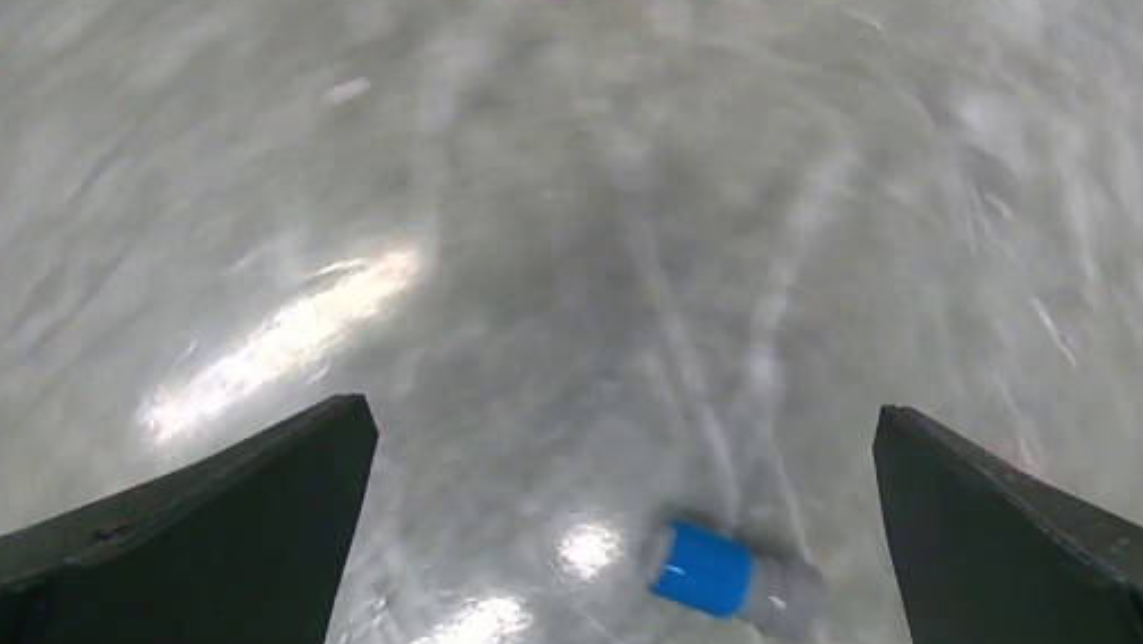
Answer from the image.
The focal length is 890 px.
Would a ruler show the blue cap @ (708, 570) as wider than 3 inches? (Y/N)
N.
